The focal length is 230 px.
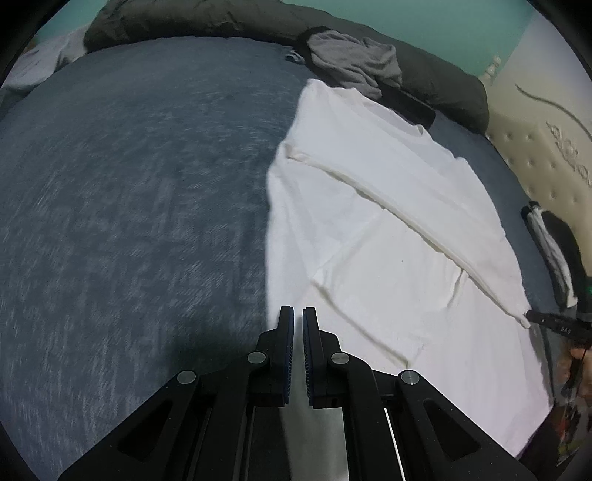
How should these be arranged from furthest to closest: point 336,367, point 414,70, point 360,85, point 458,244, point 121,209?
point 414,70 > point 360,85 > point 458,244 > point 121,209 > point 336,367

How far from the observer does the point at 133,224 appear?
0.127 metres

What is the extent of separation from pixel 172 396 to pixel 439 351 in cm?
19.7

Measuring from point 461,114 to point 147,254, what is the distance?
4.019ft

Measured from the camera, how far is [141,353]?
96 mm

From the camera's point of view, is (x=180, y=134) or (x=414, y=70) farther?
(x=414, y=70)

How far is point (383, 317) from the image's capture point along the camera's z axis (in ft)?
0.505

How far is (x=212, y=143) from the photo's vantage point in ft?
0.611

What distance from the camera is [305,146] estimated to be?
8.29 inches

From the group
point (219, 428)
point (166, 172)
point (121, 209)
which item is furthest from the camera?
point (166, 172)

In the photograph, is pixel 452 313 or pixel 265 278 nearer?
pixel 265 278

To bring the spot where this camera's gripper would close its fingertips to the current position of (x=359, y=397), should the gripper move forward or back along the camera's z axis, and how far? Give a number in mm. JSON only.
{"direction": "back", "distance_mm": 75}

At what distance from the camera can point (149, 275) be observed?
118 mm

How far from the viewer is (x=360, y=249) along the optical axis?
177mm

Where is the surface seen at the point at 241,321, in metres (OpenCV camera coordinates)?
(-0.032, 0.040, 0.126)

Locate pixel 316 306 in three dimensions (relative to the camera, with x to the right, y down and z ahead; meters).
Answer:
(0.013, 0.035, 0.145)

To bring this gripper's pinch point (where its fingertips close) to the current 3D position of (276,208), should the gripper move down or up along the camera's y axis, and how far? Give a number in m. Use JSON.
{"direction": "up", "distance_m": 0.066}

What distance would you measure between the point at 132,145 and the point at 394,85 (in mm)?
756

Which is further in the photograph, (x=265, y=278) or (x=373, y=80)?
(x=373, y=80)

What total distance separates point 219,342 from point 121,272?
0.075 meters

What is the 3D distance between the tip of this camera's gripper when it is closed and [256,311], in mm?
23

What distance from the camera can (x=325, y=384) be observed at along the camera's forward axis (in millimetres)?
67

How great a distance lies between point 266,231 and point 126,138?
0.179 metres

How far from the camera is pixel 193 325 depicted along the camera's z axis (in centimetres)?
11.6

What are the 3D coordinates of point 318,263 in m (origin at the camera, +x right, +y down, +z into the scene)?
(0.015, 0.008, 0.158)

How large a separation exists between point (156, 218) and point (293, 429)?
0.159 metres

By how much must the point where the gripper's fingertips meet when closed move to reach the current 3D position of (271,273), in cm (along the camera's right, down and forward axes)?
(-1.5, -2.1, 1.3)
